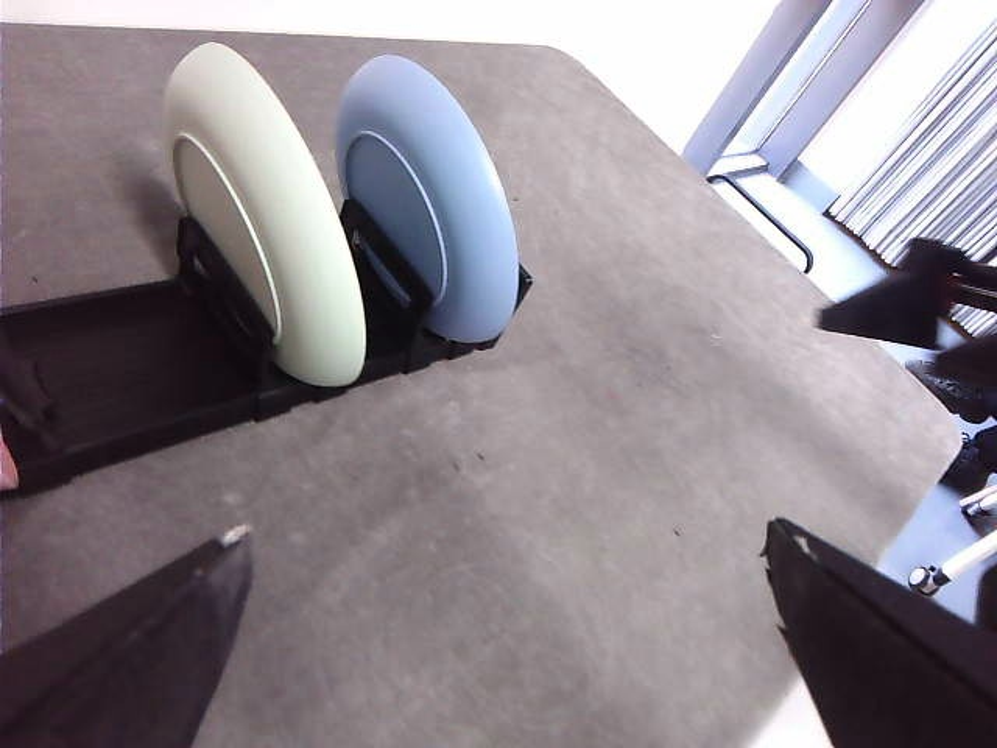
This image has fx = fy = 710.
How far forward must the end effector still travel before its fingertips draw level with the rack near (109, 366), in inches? 11.7 inches
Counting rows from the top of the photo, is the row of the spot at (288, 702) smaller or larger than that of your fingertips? Larger
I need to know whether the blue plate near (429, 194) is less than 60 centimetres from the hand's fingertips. Yes
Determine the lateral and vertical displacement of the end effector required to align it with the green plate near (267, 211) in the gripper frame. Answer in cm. Left 11.5 centimetres; up 2.7 centimetres
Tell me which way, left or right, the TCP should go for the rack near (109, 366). Left
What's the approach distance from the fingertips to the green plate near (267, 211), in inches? 9.2 inches
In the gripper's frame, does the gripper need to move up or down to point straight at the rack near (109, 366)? Down
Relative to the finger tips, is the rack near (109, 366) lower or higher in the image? Higher
